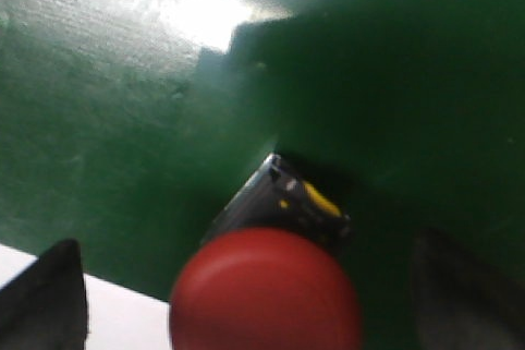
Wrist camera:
For alignment with the red button seen at [264, 316], how should the TCP move sideways and vertically in the tool frame? -> 0.2 centimetres right / 0.5 centimetres down
